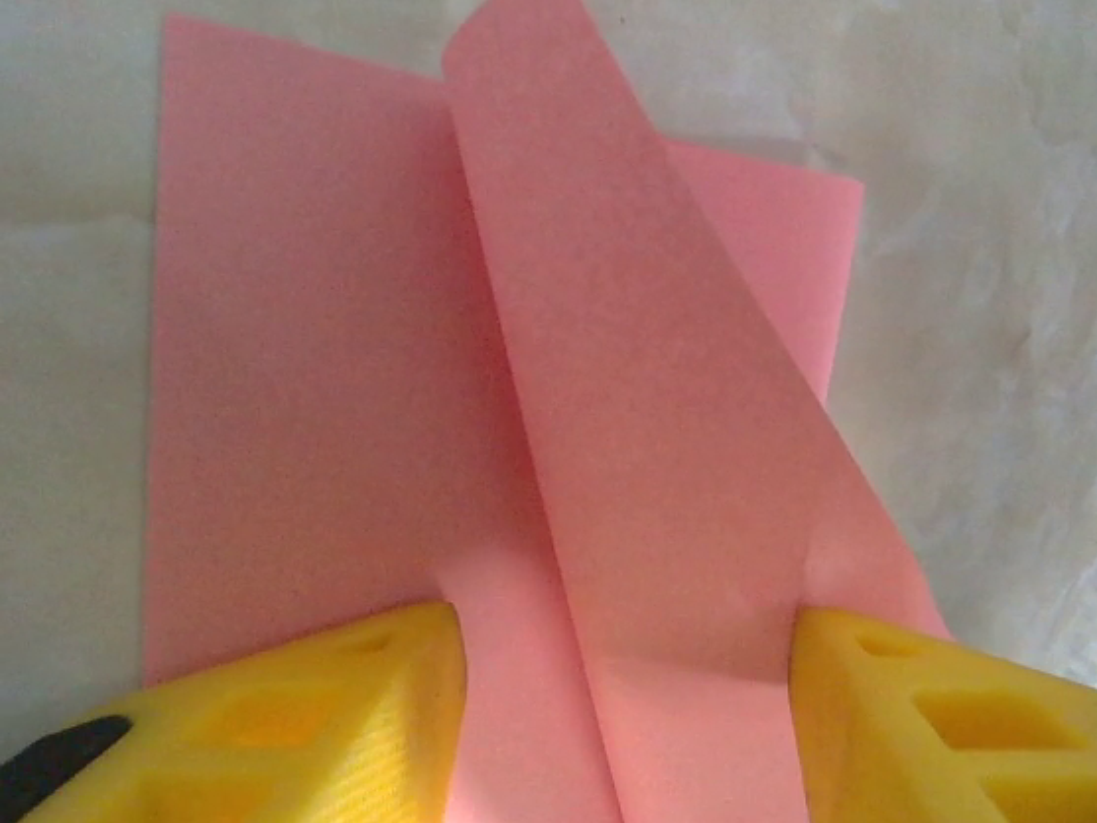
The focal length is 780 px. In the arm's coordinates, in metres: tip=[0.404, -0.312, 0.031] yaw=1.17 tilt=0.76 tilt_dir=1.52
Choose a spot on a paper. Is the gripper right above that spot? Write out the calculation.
Paper: at (347, 467)
Where the gripper would land: (623, 643)
Gap right in the image ~ -0.027 m
Gap up in the image ~ 0.025 m
Image right, in the arm's axes = (cos(yaw), sin(yaw)) = (cos(1.17), sin(1.17)) = (0.390, 0.921)
Image up, in the arm's axes = (-sin(yaw), cos(yaw)) = (-0.921, 0.390)
Move = gap right * image right + gap up * image up = -0.027 * (0.390, 0.921) + 0.025 * (-0.921, 0.390) = (-0.034, -0.015) m
Target = tip + move = (0.404, -0.312) + (-0.034, -0.015) = (0.370, -0.327) m
Distance to move = sqrt((-0.034)**2 + (-0.015)**2) = 0.037 m
Lined up (within 0.02 m)? 0.037 >= 0.02, so no
